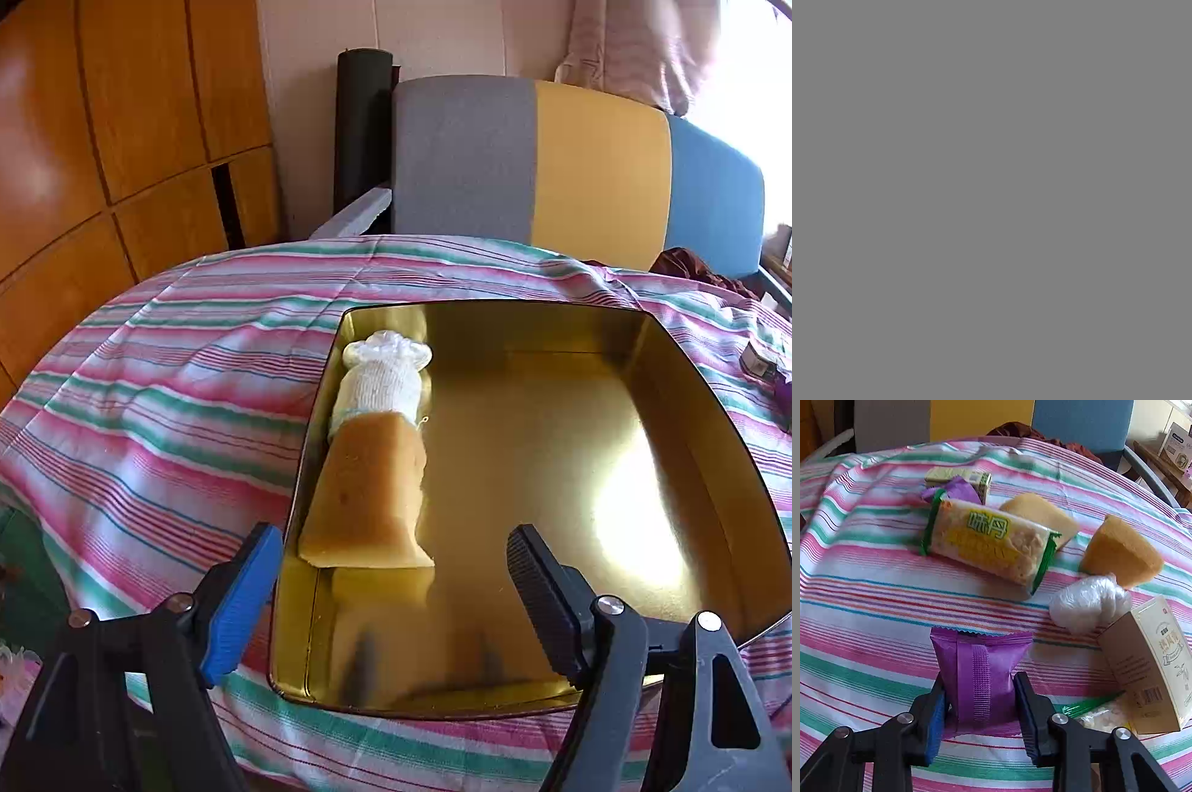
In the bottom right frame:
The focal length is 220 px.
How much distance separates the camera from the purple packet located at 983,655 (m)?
0.098 m
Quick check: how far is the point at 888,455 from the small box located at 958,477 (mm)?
277 mm
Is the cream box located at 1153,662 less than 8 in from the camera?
yes
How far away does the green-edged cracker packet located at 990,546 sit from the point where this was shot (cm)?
16.4 cm
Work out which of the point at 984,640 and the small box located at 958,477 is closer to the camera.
the point at 984,640
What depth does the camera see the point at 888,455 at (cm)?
33.6 cm
